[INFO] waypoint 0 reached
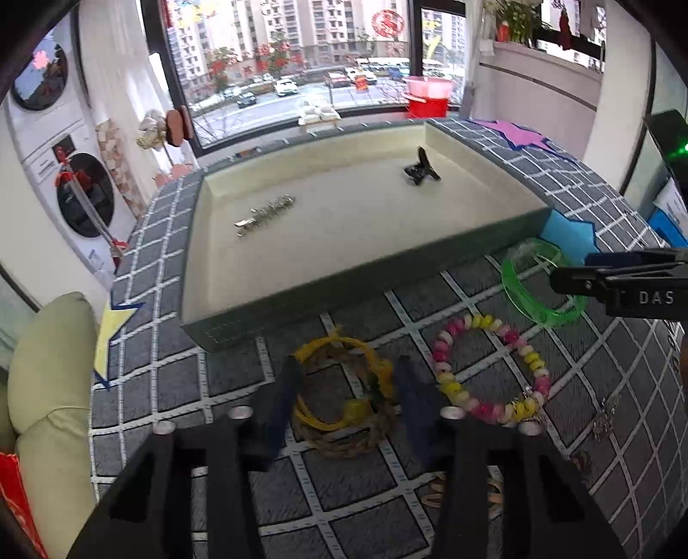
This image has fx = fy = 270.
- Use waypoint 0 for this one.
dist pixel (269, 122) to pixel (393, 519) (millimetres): 2111
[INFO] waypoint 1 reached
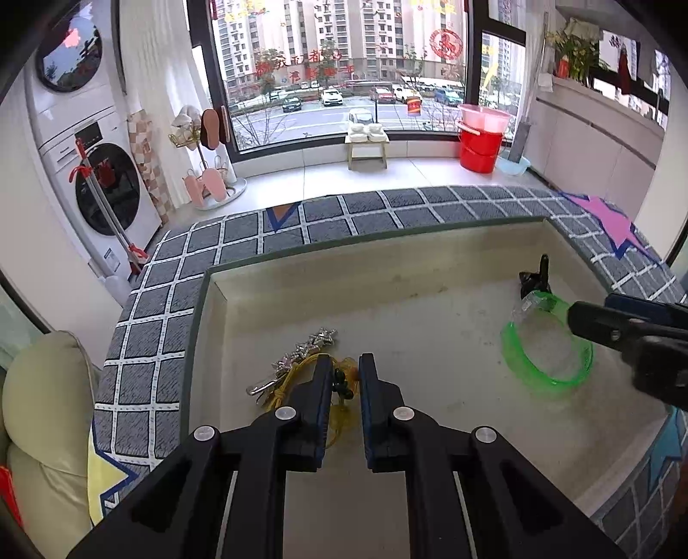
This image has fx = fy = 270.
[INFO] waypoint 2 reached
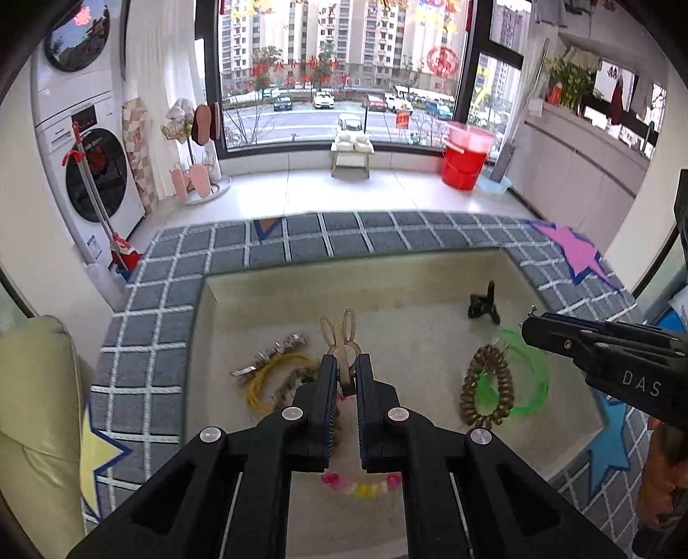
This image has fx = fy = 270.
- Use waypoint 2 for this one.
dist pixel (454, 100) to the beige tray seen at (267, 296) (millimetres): 2082
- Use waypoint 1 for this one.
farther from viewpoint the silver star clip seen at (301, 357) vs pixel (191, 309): pixel (191, 309)
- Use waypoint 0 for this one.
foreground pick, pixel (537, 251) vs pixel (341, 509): pixel (341, 509)
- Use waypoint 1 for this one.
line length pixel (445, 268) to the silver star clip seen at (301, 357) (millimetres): 123
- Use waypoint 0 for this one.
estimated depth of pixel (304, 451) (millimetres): 114
